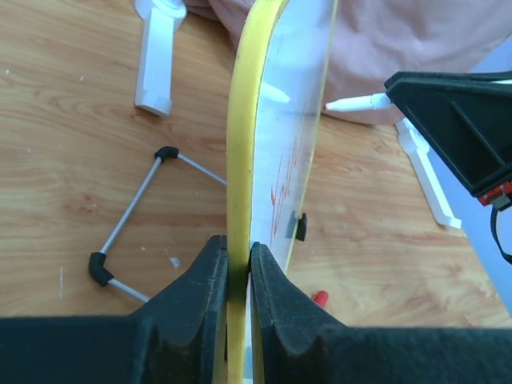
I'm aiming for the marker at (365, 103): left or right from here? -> Confirmed: right.
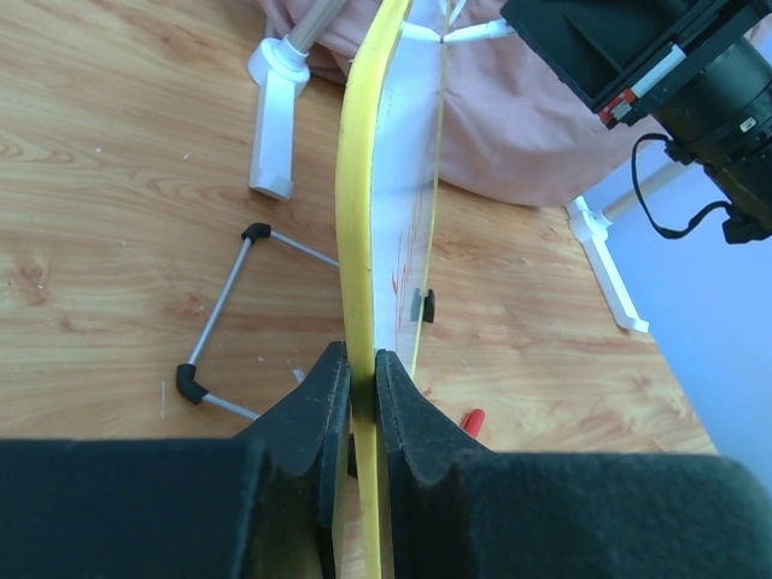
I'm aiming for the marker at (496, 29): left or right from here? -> Confirmed: right.
